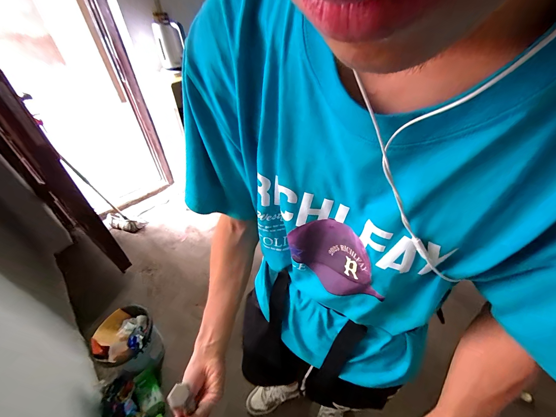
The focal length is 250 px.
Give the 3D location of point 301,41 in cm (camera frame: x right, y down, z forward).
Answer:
(1.7, -12.5, 18.6)

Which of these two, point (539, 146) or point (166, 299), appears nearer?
point (539, 146)

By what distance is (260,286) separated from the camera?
53.1 centimetres

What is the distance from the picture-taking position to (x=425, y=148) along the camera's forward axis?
179mm

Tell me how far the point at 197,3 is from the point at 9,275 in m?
1.774

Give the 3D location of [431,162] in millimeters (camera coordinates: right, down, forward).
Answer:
(112, -34, 182)

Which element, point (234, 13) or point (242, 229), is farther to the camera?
point (242, 229)

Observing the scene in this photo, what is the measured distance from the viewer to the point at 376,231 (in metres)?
0.241

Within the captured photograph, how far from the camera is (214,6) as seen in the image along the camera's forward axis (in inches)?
8.87

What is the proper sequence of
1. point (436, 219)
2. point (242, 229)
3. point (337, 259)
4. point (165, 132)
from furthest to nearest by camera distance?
point (165, 132) > point (242, 229) > point (337, 259) > point (436, 219)

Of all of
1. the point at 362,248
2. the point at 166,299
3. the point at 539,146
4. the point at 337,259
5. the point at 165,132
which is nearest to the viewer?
the point at 539,146

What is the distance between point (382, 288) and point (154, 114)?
1952 millimetres

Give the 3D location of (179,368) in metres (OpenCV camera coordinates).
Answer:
(-0.447, 0.728, 1.137)

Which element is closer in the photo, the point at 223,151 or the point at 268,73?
the point at 268,73

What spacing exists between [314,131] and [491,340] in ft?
1.125

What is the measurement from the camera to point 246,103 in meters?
0.249

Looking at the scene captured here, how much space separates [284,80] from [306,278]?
0.252m

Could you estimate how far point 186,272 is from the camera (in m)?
1.566

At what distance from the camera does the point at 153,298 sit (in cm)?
136.2

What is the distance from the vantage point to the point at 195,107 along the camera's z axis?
279 millimetres

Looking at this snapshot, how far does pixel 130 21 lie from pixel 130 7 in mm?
72

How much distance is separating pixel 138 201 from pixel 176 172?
1.194 feet

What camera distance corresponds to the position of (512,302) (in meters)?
0.248
